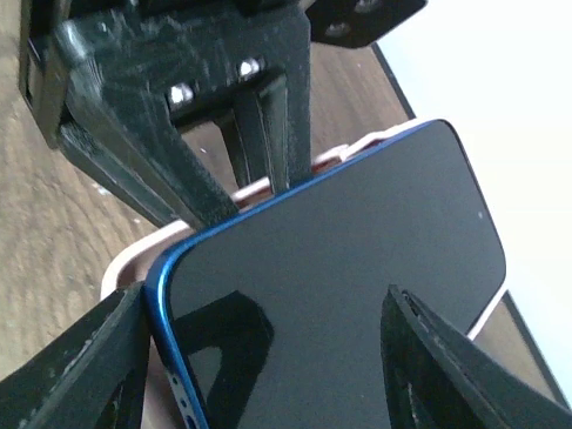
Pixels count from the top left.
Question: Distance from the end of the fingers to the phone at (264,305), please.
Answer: 0.5 cm

